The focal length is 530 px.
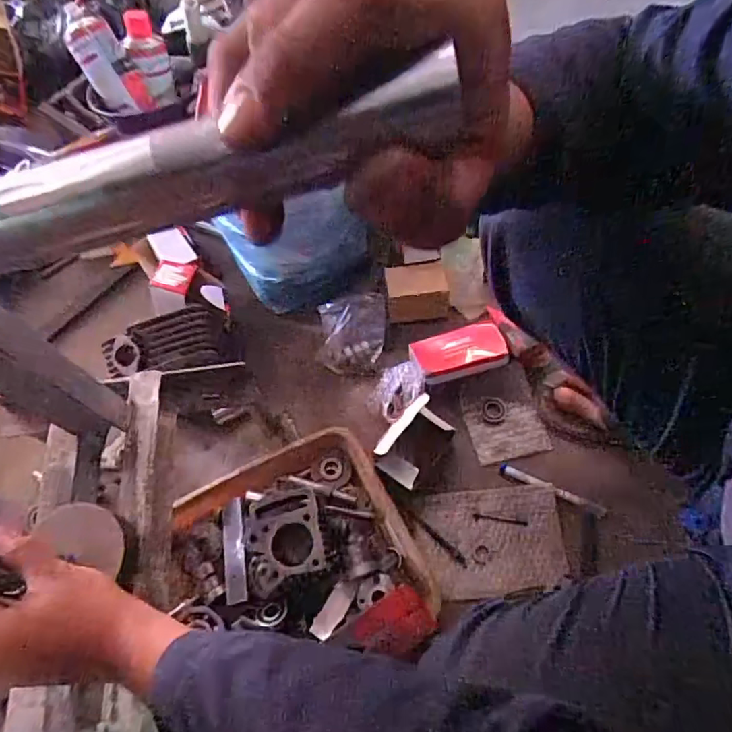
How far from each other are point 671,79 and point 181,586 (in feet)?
2.332

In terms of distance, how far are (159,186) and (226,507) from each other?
1.978 feet

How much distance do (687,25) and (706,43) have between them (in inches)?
0.58

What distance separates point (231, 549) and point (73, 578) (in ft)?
1.017

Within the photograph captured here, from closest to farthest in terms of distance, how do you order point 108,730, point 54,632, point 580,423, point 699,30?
point 699,30, point 54,632, point 108,730, point 580,423

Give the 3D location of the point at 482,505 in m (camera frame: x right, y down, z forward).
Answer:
(0.156, 0.187, 0.712)

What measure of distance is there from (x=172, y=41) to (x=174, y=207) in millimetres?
898

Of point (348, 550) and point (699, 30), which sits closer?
point (699, 30)

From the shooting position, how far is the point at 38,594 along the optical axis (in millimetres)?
353

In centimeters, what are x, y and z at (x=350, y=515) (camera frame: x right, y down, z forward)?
(-2.0, 19.4, 69.0)

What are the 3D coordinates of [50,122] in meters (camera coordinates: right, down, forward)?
(-0.606, -0.469, 1.019)

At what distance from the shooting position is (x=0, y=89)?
100.7cm

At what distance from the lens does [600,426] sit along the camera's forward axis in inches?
28.68

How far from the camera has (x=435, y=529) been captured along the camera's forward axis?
2.299 ft

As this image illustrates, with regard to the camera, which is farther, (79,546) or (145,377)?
(145,377)

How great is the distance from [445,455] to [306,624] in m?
0.282

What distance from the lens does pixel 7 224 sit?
15.3 centimetres

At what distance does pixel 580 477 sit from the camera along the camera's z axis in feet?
2.335

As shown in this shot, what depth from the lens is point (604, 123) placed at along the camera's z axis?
33.1 centimetres

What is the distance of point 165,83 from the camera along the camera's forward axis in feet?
2.788

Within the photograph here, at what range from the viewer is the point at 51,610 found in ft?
1.151

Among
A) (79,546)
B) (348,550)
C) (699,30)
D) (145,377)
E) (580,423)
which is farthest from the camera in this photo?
(580,423)

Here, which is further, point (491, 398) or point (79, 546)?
point (491, 398)
